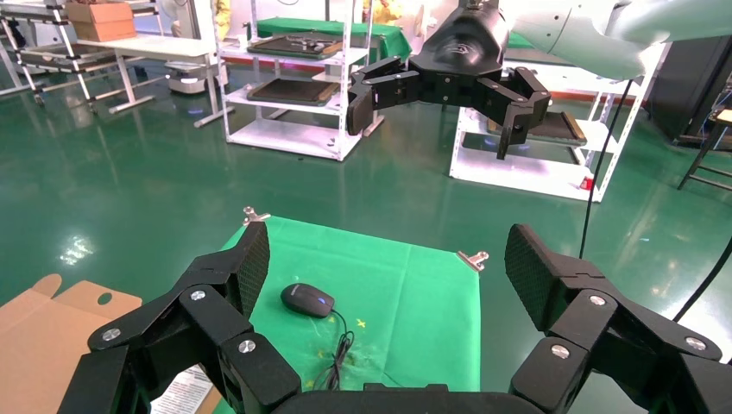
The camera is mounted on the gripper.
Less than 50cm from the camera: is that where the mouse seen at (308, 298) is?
No.

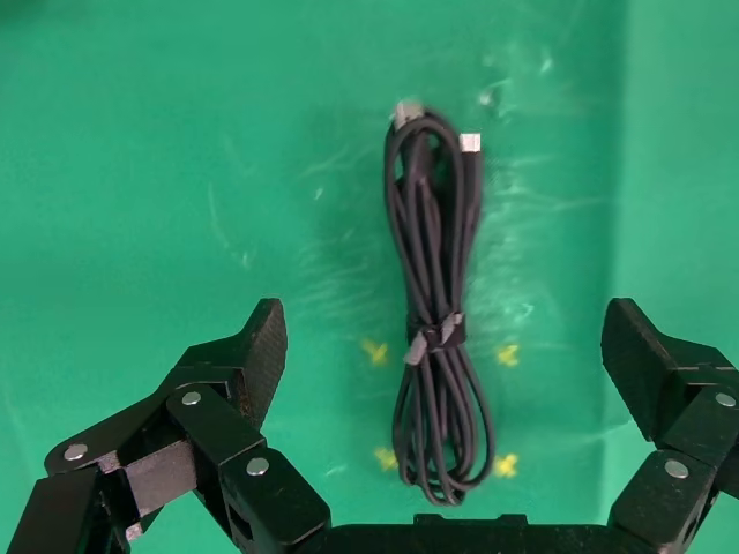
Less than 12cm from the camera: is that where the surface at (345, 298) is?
No.

